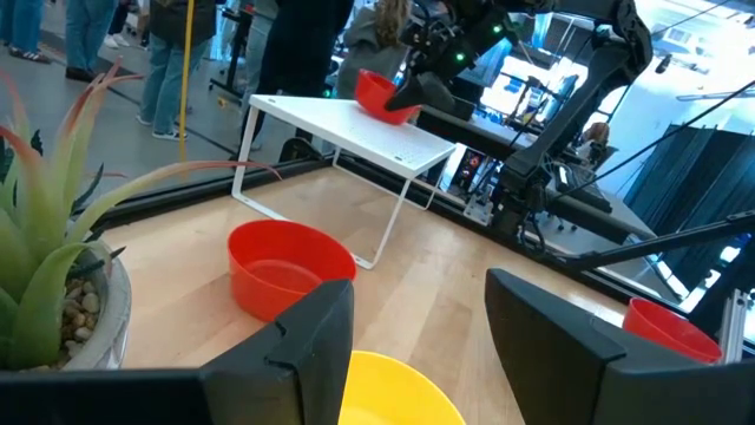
Input: Side offset from my fingertips to the yellow bowl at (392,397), in inches?
Output: About 0.1 inches to the left, I think.
Input: Side offset from my fingertips to the green plant at (43,243), in inches?
Output: About 6.2 inches to the left, I think.
Input: Side offset from my fingertips to the white perforated rack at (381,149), in inches?
Output: About 0.4 inches to the left, I think.
